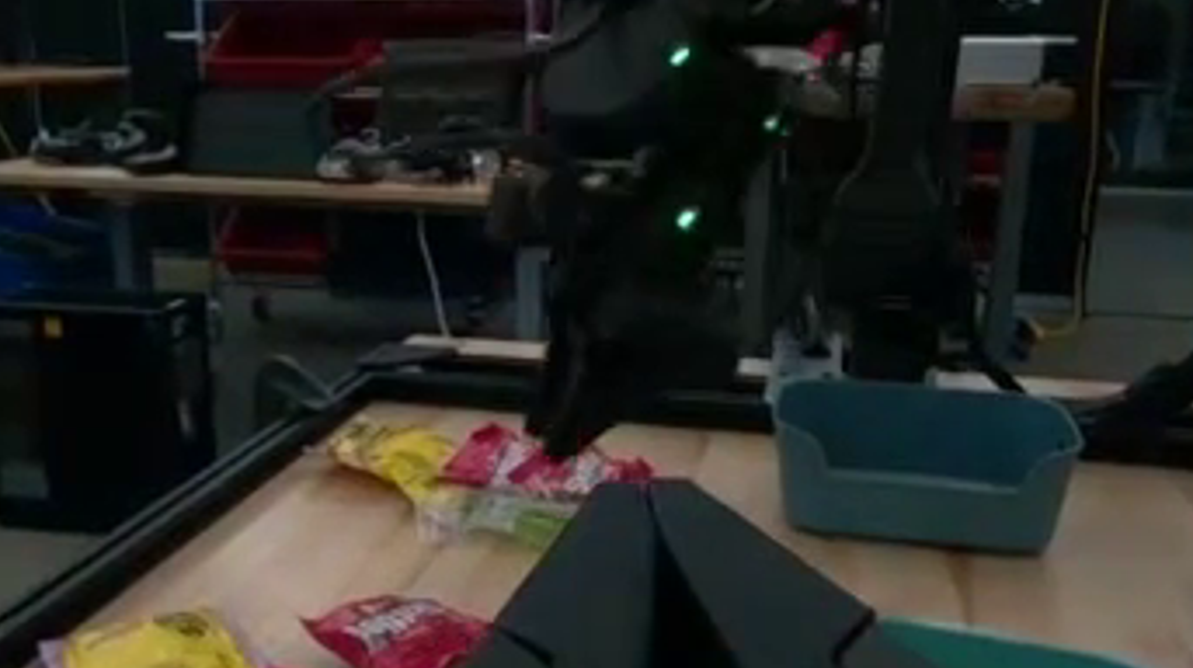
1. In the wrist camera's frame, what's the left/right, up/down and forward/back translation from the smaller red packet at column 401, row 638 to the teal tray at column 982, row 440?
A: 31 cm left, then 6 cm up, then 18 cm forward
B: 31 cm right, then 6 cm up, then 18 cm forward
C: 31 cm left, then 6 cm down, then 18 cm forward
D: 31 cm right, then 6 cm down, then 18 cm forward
B
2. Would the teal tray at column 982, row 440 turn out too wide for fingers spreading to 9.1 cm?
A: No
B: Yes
B
